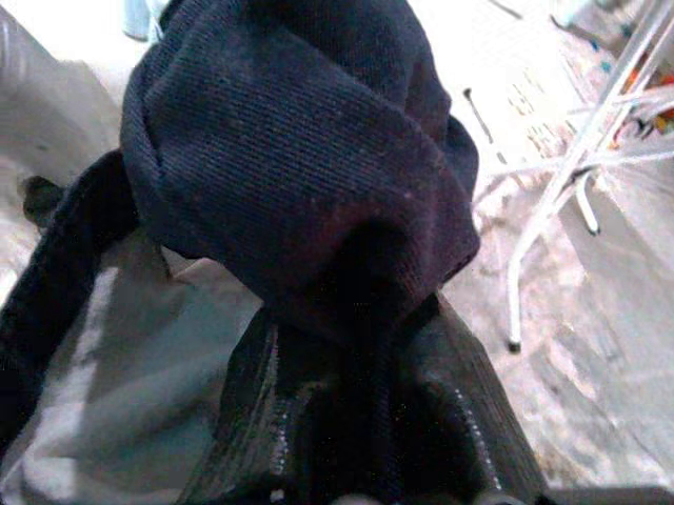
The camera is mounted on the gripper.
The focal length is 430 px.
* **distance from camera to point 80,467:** 0.079m
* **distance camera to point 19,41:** 0.308m
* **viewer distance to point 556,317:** 1.110m
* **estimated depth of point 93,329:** 0.099m
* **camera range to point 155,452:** 0.083m
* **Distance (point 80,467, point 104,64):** 0.974m
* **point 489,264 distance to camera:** 1.098m
